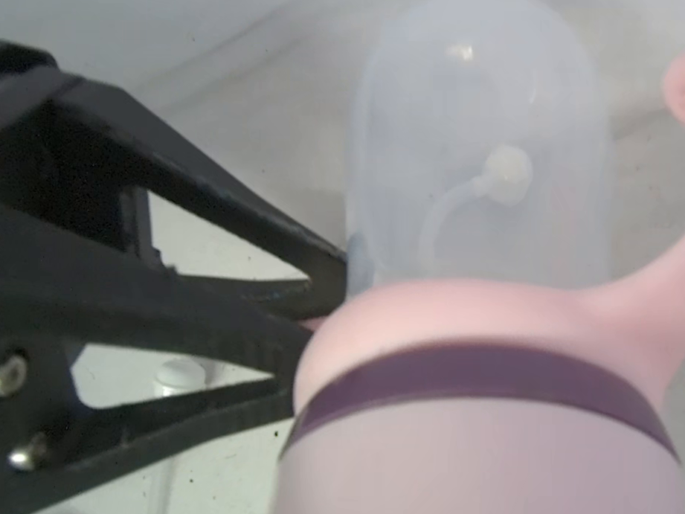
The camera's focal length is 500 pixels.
Camera-wise, the point at 206,413 or the point at 313,140, which is closer?
The point at 206,413.
Camera-wise, the point at 34,421 or the point at 602,0, which is closer?
The point at 34,421.
Camera-wise, the point at 148,324 or the point at 53,87, which is closer?
The point at 148,324.
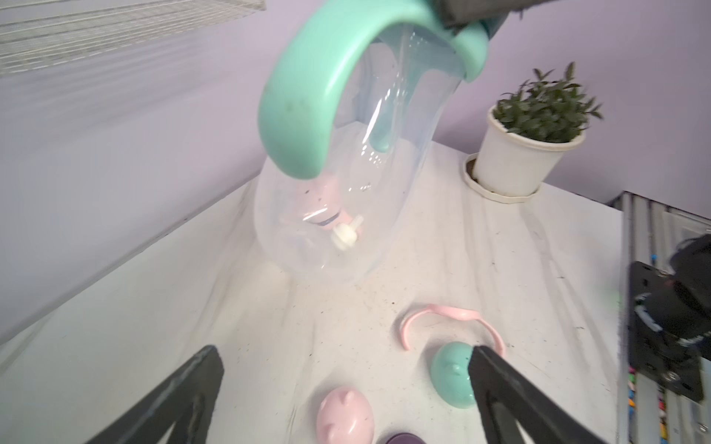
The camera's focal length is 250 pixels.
Camera-wise, the point at 137,407 or the point at 145,78, which is closer?
The point at 137,407.
Camera-wise, the point at 506,195 or the point at 592,279, which is closer?
The point at 592,279.
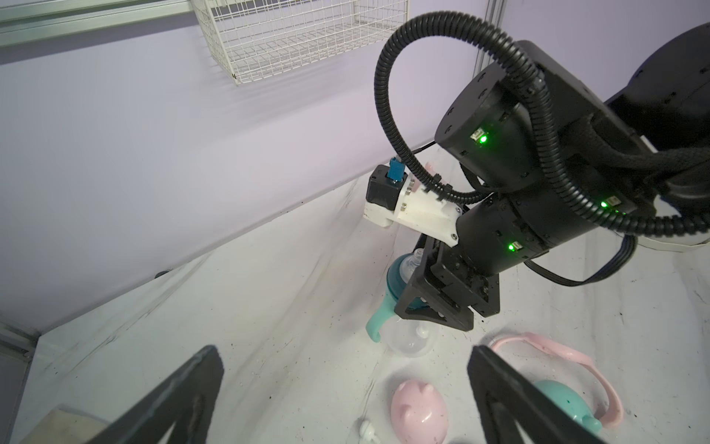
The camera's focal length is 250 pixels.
Camera-wise, the point at 375,173 or the point at 341,202, which is closer?
The point at 375,173.
Camera-wise, the point at 365,133 or the point at 300,116, which is closer?
The point at 300,116.
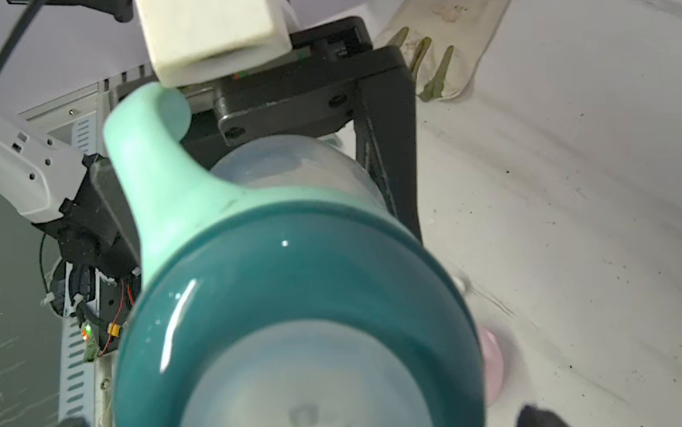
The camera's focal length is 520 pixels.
Camera-wise, the point at 385,126 or the point at 628,220, which is closer?
The point at 385,126.
Camera-wise, the point at 463,9 or the point at 583,111, which is closer?
The point at 583,111.
